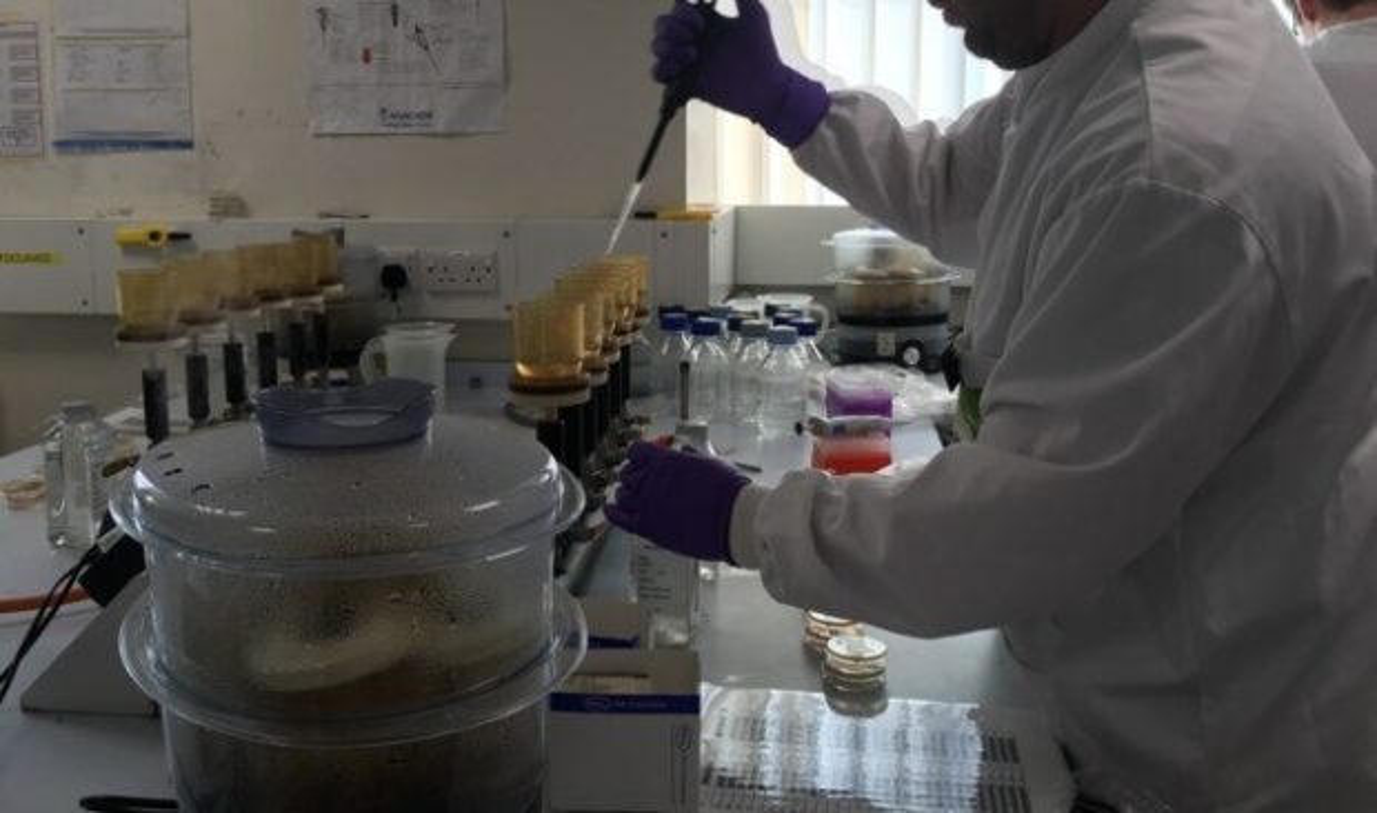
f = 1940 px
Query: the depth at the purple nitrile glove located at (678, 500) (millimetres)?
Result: about 1480 millimetres
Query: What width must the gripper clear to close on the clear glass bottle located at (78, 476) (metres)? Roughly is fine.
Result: about 0.05 metres
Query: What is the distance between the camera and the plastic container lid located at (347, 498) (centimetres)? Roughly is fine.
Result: about 120 centimetres
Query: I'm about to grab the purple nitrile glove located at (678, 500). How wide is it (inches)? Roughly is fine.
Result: about 3 inches
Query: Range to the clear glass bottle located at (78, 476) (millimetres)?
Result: about 1813 millimetres
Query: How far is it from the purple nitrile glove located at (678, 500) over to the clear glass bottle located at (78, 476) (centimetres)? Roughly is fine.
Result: about 65 centimetres
